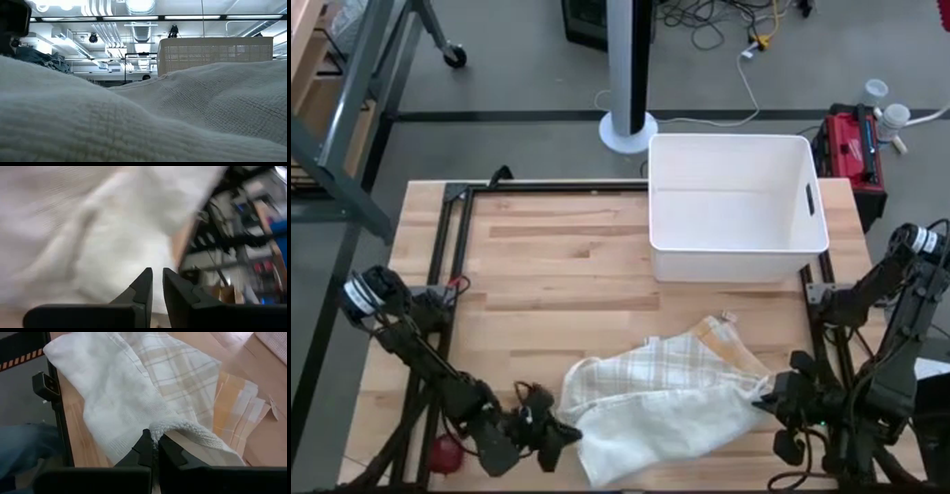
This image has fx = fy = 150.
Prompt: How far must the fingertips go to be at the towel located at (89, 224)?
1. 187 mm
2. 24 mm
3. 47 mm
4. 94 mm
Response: 4

